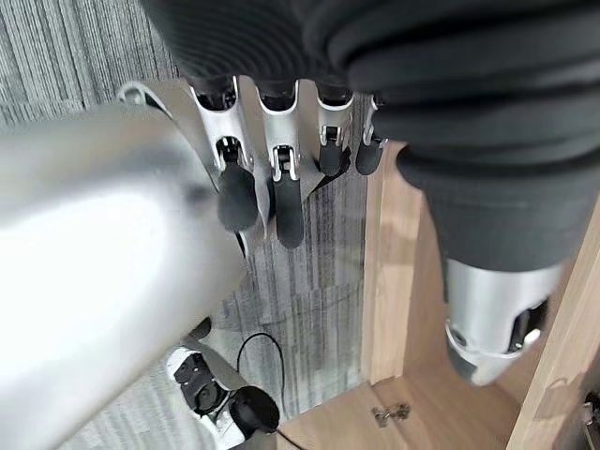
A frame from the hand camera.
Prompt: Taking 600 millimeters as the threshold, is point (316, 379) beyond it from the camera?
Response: yep

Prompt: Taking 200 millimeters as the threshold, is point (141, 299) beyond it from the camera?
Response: nope

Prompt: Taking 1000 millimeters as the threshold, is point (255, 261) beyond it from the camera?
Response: nope

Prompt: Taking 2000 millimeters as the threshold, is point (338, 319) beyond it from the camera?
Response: nope

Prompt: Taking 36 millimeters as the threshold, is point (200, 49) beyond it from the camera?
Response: yep

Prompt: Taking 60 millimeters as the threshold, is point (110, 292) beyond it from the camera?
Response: yep

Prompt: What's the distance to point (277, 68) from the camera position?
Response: 70 millimeters

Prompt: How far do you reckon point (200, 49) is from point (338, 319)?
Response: 803 millimeters

